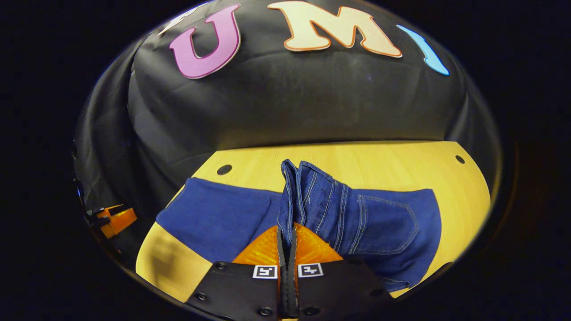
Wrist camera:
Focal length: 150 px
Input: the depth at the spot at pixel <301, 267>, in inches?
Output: 2.5 in.
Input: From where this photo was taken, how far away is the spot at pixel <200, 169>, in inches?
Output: 18.6 in.
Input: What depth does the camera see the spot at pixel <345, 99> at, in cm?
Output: 32.9 cm.
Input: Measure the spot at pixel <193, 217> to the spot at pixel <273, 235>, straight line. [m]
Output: 0.273 m.
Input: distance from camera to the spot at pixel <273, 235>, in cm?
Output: 11.4 cm.
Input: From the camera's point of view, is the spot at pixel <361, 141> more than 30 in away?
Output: No.
